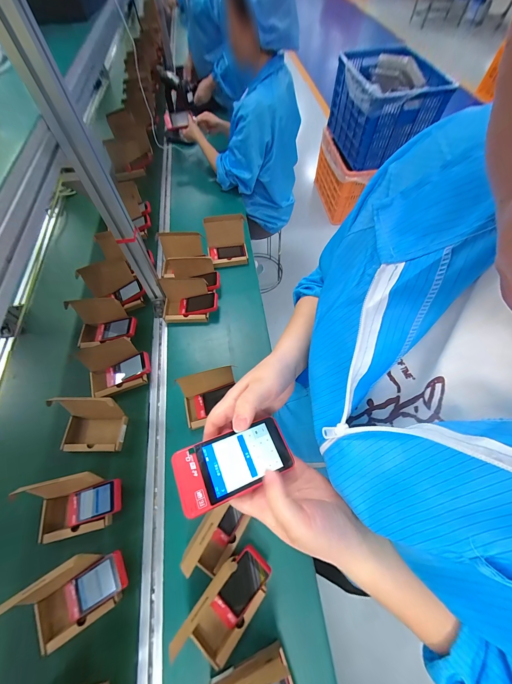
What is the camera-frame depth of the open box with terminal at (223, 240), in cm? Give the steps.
Edges: (223, 215), (228, 266)
Actual span across the view ≈ 17.6 cm
Apparent span = √((228 − 223)² + (266 − 215)²) = 51 px
Focal length ≈ 260 px
Distance = focal length × actual span ÷ apparent span = 260 × 17.6 ÷ 51 = 89.7 cm
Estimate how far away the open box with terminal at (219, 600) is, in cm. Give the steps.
Edges: (251, 545), (171, 661)
Actual span across the view ≈ 24.5 cm
Apparent span = √((251 − 171)² + (661 − 545)²) = 141 px
Distance = focal length × actual span ÷ apparent span = 260 × 24.5 ÷ 141 = 45.2 cm
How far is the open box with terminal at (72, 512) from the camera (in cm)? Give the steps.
Edges: (9, 495), (121, 504)
Actual span across the view ≈ 23.6 cm
Apparent span = √((121 − 9)² + (504 − 495)²) = 112 px
Distance = focal length × actual span ÷ apparent span = 260 × 23.6 ÷ 112 = 54.8 cm
